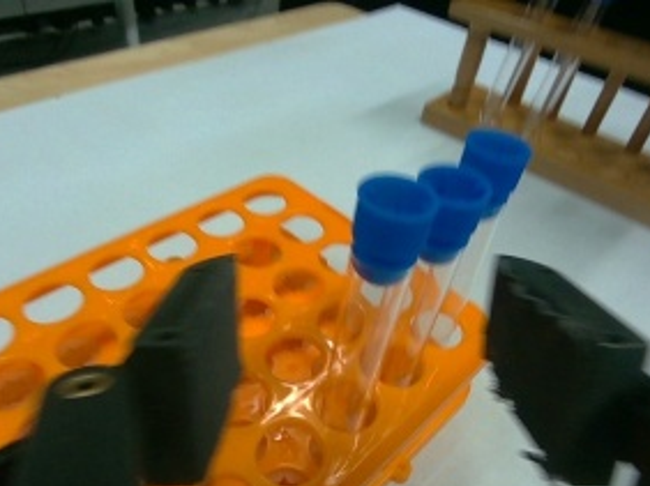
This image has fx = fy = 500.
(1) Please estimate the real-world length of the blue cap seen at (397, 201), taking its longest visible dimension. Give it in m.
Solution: Approximately 0.023 m.
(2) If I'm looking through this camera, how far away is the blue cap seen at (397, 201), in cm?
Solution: 10.0 cm from the camera.
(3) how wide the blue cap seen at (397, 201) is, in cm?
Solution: Best guess: 1.4 cm.
